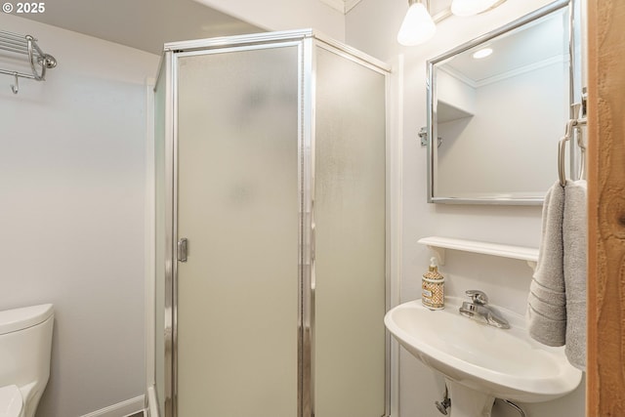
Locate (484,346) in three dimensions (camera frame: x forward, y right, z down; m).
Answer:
(0.99, 0.63, 0.51)

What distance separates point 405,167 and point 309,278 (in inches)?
29.1

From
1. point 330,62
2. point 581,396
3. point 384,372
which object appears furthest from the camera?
point 384,372

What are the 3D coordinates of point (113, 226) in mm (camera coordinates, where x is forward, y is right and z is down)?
(1569, -1159, 103)

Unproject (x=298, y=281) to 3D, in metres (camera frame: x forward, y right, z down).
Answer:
(1.11, -0.06, 0.30)

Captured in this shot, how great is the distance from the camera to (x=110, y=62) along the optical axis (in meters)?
1.55

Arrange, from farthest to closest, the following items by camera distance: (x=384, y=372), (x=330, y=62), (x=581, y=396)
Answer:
(x=384, y=372) > (x=330, y=62) > (x=581, y=396)

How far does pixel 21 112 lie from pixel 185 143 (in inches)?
37.1

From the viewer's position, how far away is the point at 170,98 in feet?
3.84

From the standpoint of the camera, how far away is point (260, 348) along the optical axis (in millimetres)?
1131

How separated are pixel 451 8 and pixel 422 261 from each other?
1.07m

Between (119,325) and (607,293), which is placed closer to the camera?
(607,293)

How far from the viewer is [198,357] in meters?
1.16

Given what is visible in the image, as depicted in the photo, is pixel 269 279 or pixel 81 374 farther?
pixel 81 374

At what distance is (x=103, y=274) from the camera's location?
155 cm

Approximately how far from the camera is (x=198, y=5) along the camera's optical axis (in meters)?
1.24

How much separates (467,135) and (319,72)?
2.18 feet

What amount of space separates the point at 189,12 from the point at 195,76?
15.5 inches

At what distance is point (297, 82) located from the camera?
3.59ft

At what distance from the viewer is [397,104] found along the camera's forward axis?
1.38 m

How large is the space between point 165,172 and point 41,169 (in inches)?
31.1

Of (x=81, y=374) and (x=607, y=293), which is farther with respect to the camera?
(x=81, y=374)

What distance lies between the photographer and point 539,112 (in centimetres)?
92
